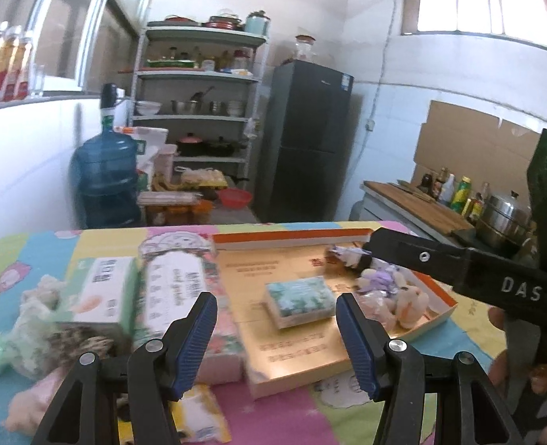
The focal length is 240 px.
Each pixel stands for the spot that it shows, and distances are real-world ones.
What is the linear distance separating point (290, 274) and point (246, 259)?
2.60 inches

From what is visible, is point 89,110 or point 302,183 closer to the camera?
point 89,110

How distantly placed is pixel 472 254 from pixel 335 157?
2.15 metres

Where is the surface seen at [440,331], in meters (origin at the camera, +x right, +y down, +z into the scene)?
(0.229, 0.146, 0.255)

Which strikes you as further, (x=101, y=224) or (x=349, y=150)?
(x=349, y=150)

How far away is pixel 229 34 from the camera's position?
149.2 centimetres

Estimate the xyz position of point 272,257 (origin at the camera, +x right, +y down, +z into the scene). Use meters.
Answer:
(-0.001, 0.051, 0.363)

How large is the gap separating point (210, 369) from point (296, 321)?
109 millimetres

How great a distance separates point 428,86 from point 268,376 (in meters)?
1.90

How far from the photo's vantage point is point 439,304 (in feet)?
0.94

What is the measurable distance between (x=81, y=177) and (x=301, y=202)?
174.3 cm

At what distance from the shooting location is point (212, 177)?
1.47 meters

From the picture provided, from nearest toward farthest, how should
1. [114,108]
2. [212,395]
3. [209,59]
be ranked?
[212,395] < [114,108] < [209,59]

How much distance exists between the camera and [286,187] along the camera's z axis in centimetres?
203.8

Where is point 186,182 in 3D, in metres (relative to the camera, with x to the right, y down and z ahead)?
(-0.496, -0.231, 1.326)

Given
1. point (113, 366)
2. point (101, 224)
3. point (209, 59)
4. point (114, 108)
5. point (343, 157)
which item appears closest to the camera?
point (113, 366)

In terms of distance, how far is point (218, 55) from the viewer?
5.858ft

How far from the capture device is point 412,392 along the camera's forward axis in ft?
0.16

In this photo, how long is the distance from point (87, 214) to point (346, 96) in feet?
6.43

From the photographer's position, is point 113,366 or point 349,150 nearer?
point 113,366

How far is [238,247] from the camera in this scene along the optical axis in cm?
36.0

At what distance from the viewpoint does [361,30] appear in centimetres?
175.7

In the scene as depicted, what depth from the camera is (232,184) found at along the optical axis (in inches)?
61.27
